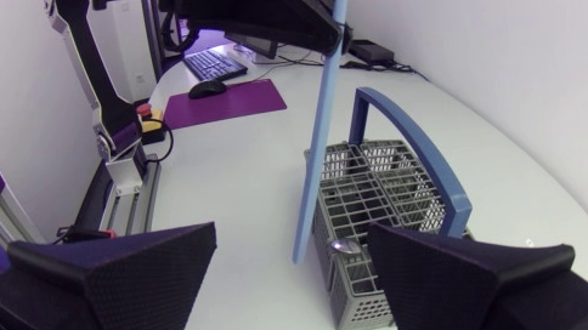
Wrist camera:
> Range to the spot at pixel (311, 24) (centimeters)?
9.5
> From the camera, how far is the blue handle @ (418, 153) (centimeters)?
20.2
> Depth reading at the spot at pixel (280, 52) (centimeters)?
120.3
